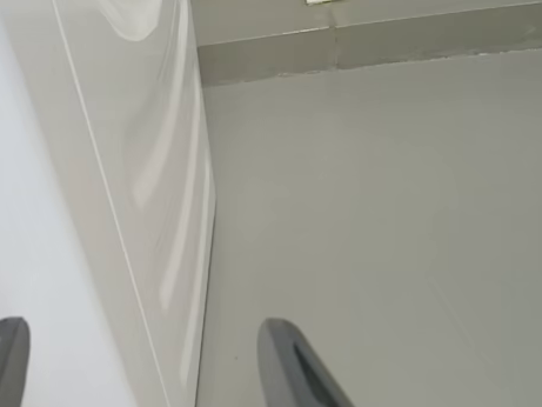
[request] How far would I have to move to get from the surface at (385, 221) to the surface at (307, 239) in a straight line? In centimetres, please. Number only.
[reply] 9.9
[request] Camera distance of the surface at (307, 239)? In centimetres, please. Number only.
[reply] 75.7
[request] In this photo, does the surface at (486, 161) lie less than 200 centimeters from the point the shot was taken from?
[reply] yep
